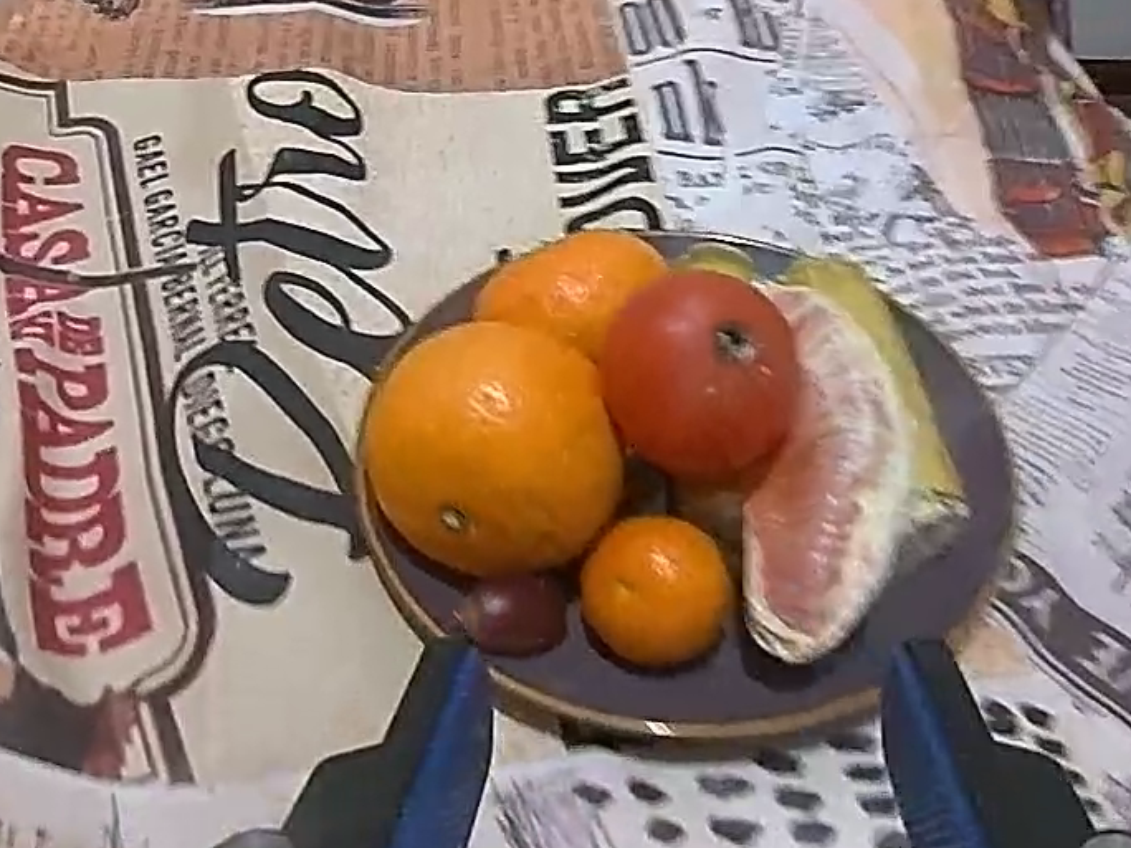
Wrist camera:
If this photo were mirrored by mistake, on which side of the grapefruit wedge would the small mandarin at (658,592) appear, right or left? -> right
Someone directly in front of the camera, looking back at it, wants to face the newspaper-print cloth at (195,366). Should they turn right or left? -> right
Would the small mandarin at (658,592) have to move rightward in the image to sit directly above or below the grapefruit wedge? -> yes
